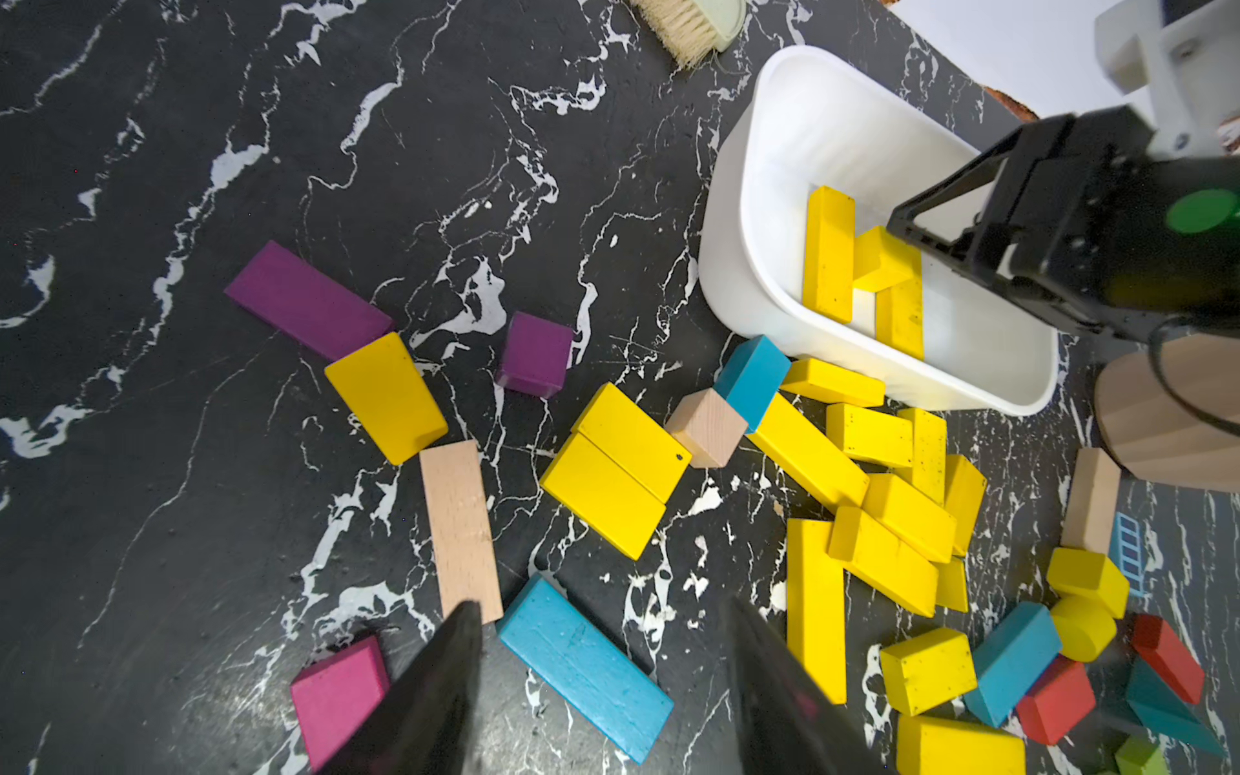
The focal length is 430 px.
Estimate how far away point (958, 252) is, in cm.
21.6
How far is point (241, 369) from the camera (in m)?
0.188
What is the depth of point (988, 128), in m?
0.422
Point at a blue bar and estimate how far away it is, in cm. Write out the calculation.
Location: (584, 667)
Edge pixels: (516, 597), (657, 738)
Size in the image = √((657 − 516)² + (738 − 597)²) = 199 px
Physical size ≈ 9.0 cm
Depth = focal length × physical size / size in the image = 430 × 9.0 / 199 = 19.4 cm
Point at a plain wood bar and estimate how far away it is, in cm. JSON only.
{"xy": [458, 531], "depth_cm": 19.2}
